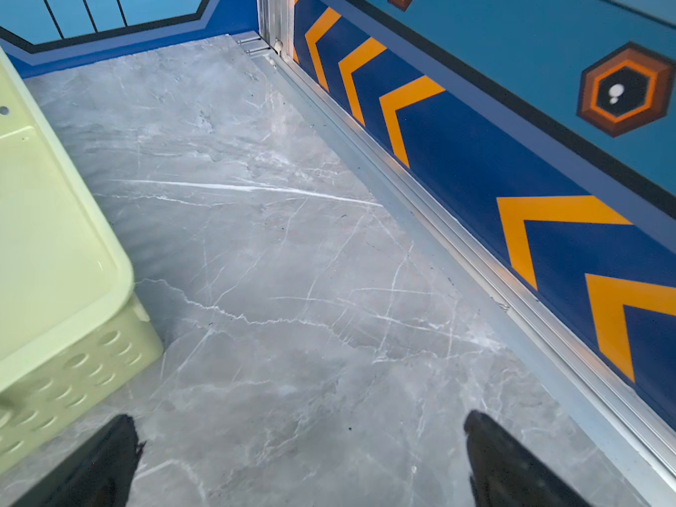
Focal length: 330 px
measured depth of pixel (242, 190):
0.27 m
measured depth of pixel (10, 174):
0.25 m
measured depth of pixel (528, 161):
0.27 m
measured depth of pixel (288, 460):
0.18 m
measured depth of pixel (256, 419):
0.18 m
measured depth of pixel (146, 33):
0.40 m
